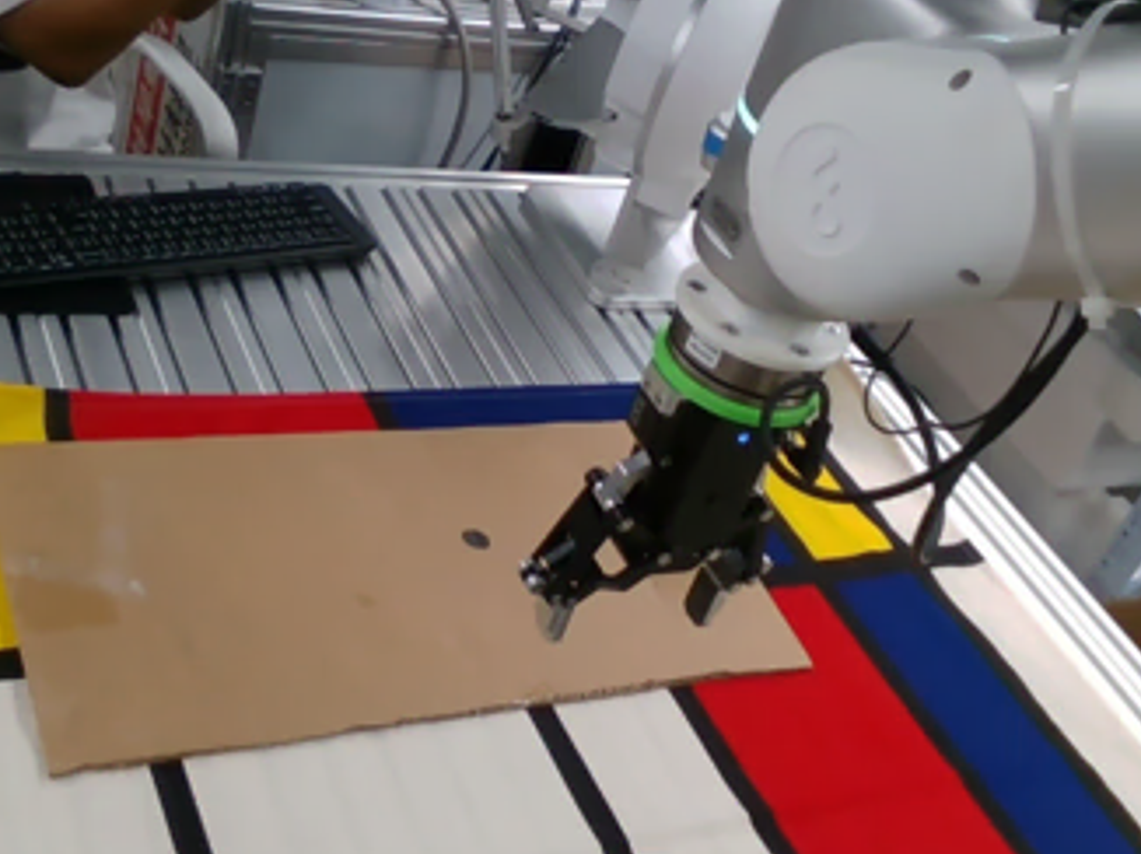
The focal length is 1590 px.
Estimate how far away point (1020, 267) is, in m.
0.51
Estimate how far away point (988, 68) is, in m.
0.51
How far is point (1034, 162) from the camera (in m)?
0.49
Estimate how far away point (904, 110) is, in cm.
52.1
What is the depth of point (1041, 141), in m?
0.49
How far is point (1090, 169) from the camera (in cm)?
47.4
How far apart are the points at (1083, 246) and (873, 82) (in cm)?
9.2
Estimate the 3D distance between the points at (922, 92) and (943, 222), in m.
0.04
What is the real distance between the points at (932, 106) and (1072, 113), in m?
0.05
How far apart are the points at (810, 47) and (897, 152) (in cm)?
17.1
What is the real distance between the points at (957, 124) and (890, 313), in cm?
7.4
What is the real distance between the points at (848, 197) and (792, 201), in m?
0.03
